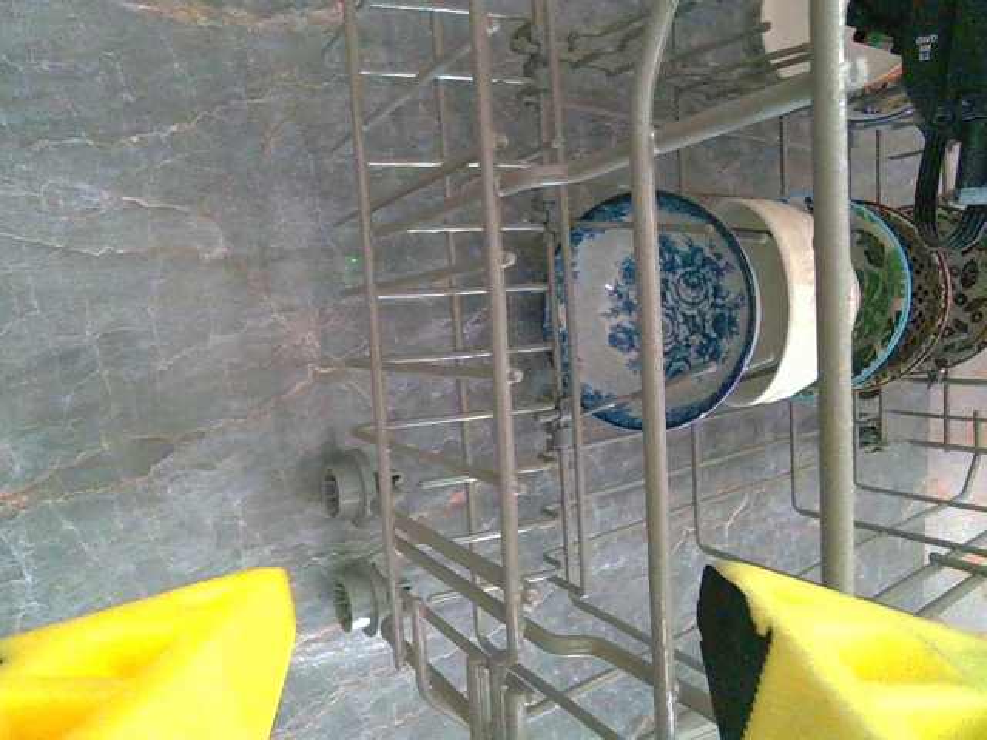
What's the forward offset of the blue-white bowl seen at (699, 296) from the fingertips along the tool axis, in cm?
about 21.9 centimetres

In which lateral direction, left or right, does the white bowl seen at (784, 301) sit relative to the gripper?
right

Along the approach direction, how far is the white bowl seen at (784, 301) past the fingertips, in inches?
about 7.7 inches

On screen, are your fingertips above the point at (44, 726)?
yes

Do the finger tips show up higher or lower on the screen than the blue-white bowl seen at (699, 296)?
lower

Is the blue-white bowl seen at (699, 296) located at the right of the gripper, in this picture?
yes

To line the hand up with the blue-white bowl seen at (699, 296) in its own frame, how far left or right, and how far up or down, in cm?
10.1 centimetres right and 2.5 centimetres down

